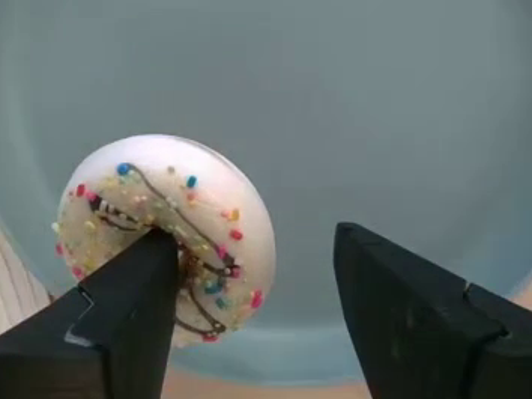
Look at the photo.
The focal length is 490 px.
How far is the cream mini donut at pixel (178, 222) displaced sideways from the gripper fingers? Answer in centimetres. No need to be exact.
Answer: left: 2 centimetres
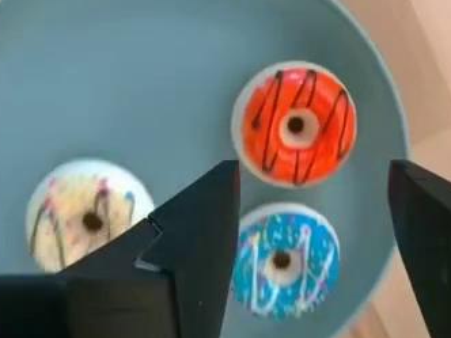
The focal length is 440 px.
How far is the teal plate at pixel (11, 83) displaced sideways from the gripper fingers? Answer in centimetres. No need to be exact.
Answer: left: 12 centimetres
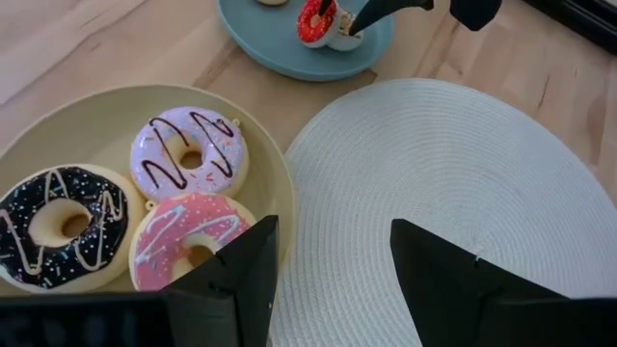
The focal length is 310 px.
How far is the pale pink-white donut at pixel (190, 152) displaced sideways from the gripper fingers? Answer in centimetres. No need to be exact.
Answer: left: 10 centimetres
